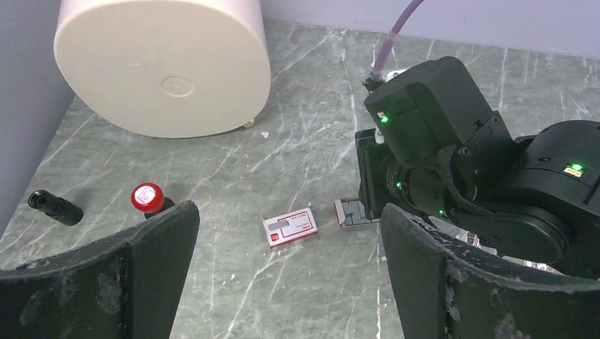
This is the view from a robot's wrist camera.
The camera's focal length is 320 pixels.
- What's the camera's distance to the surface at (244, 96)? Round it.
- 0.42 meters
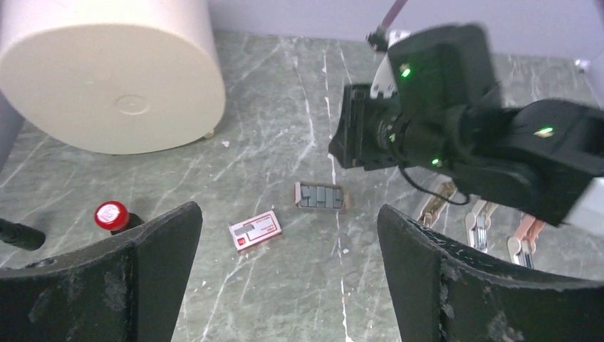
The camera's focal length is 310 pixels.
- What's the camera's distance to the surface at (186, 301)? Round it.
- 0.41 meters
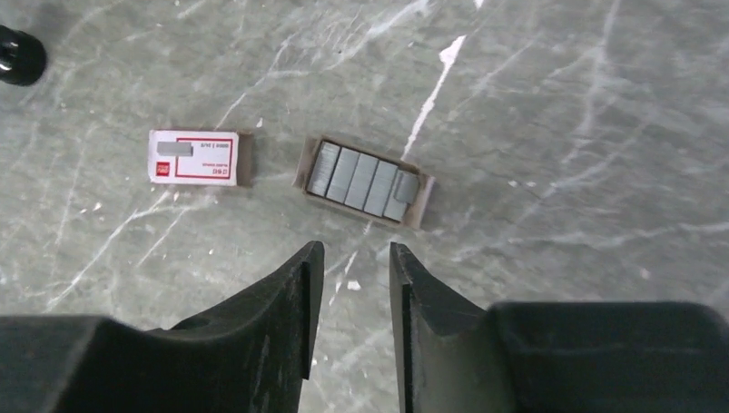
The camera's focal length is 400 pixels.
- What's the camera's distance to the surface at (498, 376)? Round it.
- 0.04 meters
